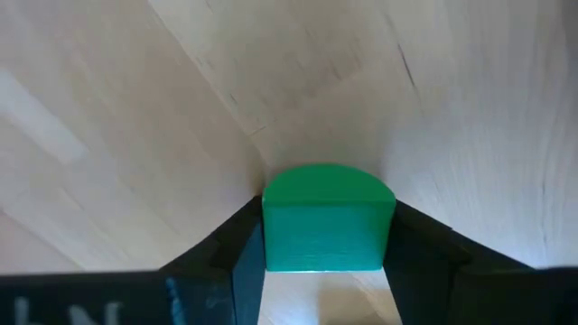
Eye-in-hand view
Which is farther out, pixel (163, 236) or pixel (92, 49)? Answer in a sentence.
Measured from the camera, the farther of pixel (163, 236) and pixel (92, 49) is pixel (163, 236).
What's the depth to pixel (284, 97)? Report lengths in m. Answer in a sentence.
Pixel (284, 97) is at a depth of 0.09m.
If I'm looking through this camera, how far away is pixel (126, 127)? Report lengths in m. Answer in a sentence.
The camera sees pixel (126, 127) at a depth of 0.09m.
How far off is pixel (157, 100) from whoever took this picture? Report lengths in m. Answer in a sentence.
From the viewpoint of this photo, pixel (157, 100) is 0.09m away.
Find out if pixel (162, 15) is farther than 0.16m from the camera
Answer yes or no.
no
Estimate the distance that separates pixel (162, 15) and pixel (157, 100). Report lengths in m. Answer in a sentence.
A string stretched from pixel (162, 15) to pixel (157, 100) would measure 0.02m.
